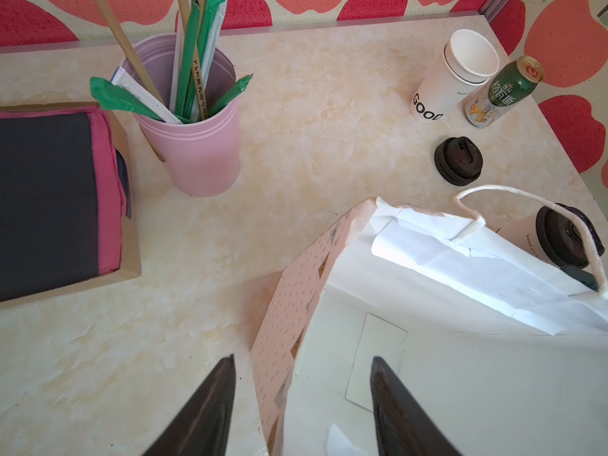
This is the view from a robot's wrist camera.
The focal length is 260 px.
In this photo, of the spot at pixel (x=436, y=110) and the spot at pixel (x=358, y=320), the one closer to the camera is the spot at pixel (x=358, y=320).
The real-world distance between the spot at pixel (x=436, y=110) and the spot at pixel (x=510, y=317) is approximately 40.2 centimeters.
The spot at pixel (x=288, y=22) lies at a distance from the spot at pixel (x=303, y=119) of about 23.4 centimeters.
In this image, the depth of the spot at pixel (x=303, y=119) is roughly 44.9 centimeters.
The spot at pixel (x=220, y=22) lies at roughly 23.4 centimeters from the camera.
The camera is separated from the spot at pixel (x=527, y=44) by 64.4 centimeters.
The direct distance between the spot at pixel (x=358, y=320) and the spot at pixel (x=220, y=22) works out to 37.4 centimeters.
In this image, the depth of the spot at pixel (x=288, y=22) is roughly 52.4 centimeters.
